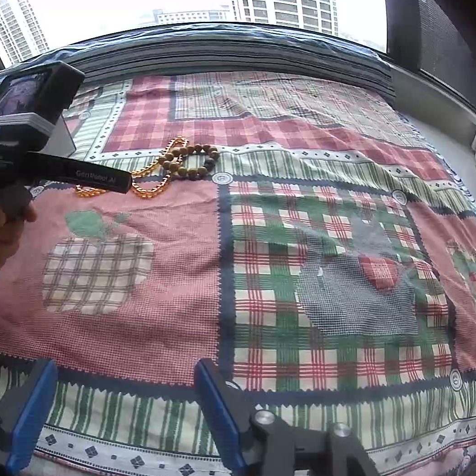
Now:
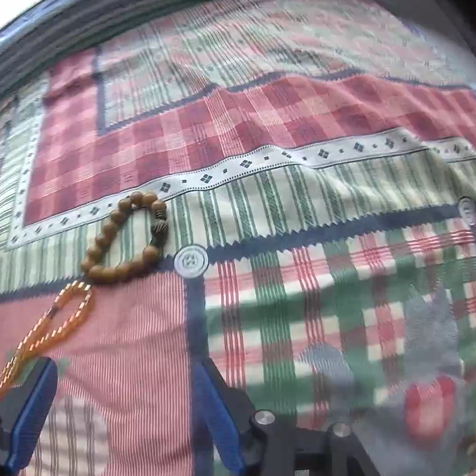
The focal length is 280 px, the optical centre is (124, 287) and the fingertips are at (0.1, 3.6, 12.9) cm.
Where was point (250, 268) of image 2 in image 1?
[256, 185]
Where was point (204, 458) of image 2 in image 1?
[228, 269]
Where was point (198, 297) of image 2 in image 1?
[225, 191]
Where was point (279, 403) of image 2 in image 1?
[276, 238]
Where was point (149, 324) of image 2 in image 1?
[193, 198]
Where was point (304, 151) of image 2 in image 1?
[294, 150]
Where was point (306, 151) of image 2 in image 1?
[295, 150]
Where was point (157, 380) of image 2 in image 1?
[196, 223]
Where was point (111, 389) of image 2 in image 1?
[161, 228]
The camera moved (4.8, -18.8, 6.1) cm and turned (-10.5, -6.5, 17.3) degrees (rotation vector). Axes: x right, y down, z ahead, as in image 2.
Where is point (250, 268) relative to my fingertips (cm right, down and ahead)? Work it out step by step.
In image 1: (256, 185)
Lens distortion: too large to triangulate
Depth ~ 16.2 cm
Right of the camera ~ 7.9 cm
Down from the camera ~ -1.2 cm
From the fingertips = (right, down, depth) - fingertips = (7.9, -1.2, 16.2) - (0.1, 3.6, 12.9) = (7.8, -4.8, 3.3) cm
Would the fingertips close on that exact spot? no
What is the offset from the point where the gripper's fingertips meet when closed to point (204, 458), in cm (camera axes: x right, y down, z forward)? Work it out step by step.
In image 1: (228, 269)
Lens distortion: too large to triangulate
Depth ~ 14.2 cm
Right of the camera ~ 4.9 cm
Down from the camera ~ 10.4 cm
From the fingertips = (right, down, depth) - fingertips = (4.9, 10.4, 14.2) - (0.1, 3.6, 12.9) = (4.8, 6.8, 1.3) cm
Would the fingertips close on that exact spot? no
